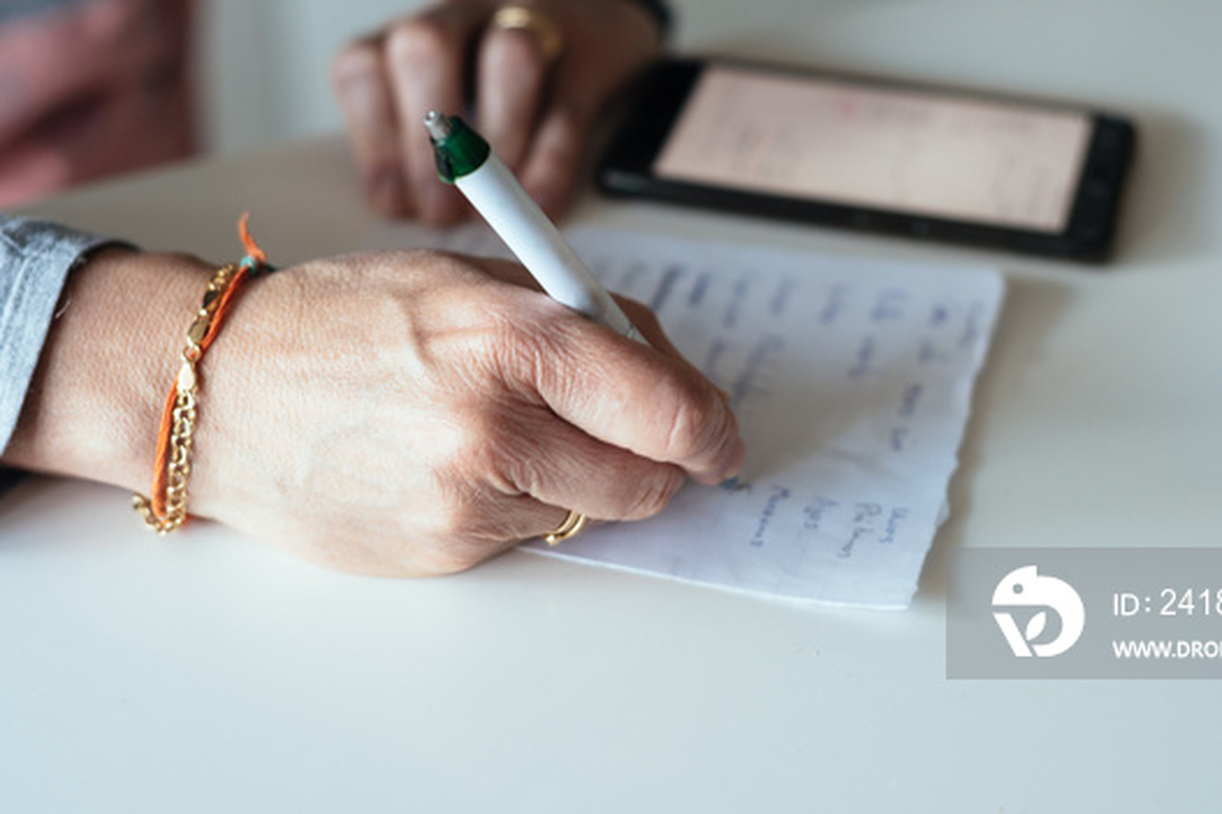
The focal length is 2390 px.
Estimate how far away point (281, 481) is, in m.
0.51
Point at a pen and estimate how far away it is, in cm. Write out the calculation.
Pixel: (520, 223)
Endpoints: (427, 112), (638, 342)
Apparent size = sqrt((638 - 427)^2 + (342 - 112)^2) = 312 px
True size ≈ 6.3 cm
Depth = focal length * true size / apparent size = 2390 * 6.3 / 312 = 48.3 cm
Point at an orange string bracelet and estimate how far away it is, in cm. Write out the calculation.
Pixel: (186, 390)
Endpoints: (149, 527), (244, 214)
Apparent size = sqrt((244 - 149)^2 + (527 - 214)^2) = 327 px
True size ≈ 7.1 cm
Depth = focal length * true size / apparent size = 2390 * 7.1 / 327 = 51.9 cm
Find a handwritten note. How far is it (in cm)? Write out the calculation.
Pixel: (803, 411)
Endpoints: (604, 230), (928, 546)
Apparent size = sqrt((928 - 604)^2 + (546 - 230)^2) = 453 px
True size ≈ 10.4 cm
Depth = focal length * true size / apparent size = 2390 * 10.4 / 453 = 54.9 cm
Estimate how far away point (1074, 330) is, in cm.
57.4
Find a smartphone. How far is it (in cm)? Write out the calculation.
Pixel: (873, 156)
Endpoints: (622, 128), (1118, 184)
Apparent size = sqrt((1118 - 622)^2 + (184 - 128)^2) = 499 px
True size ≈ 13.2 cm
Depth = focal length * true size / apparent size = 2390 * 13.2 / 499 = 63.2 cm
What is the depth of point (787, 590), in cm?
50.1
